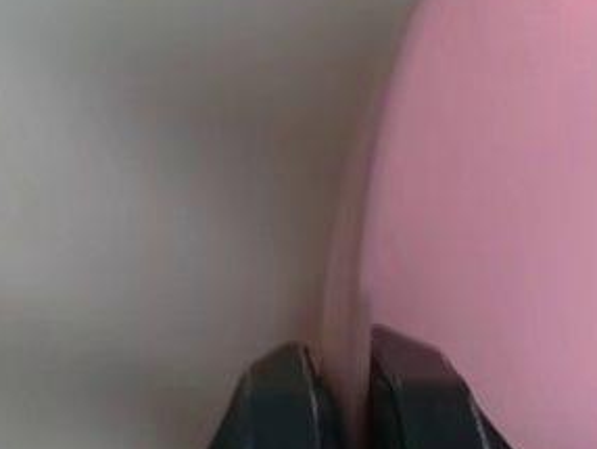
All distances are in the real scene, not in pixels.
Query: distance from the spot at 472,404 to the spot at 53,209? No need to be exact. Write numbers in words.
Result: eight centimetres
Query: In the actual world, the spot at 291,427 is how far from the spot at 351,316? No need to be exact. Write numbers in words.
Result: two centimetres
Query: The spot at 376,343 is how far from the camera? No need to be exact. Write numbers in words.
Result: eight centimetres
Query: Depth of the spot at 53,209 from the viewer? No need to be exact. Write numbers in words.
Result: twelve centimetres
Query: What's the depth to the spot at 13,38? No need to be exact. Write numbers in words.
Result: thirteen centimetres
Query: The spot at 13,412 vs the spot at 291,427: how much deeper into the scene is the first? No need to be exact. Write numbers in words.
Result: five centimetres
